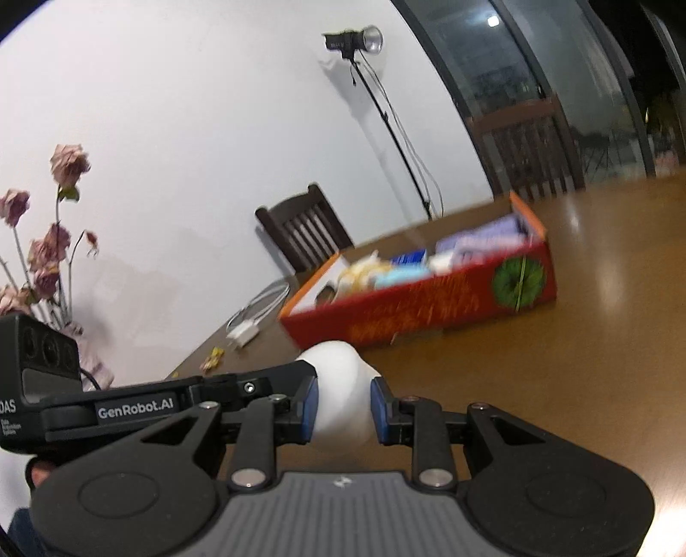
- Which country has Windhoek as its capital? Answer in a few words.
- Namibia
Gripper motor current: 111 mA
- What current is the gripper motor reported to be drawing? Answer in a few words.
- 111 mA
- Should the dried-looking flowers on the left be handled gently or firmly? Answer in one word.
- Gently
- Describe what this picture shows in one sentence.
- A black gripper with blue-lined fingers holds a rounded white object in front of a wooden table with a red box of assorted items, a white cable and adapter, and wooden chairs, with pinkish flowers to the left and a lamp on a stand behind.
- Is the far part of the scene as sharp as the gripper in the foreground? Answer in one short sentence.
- No, the background looks softer and blurrier than the gripper.
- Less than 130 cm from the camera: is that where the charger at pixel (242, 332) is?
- Yes
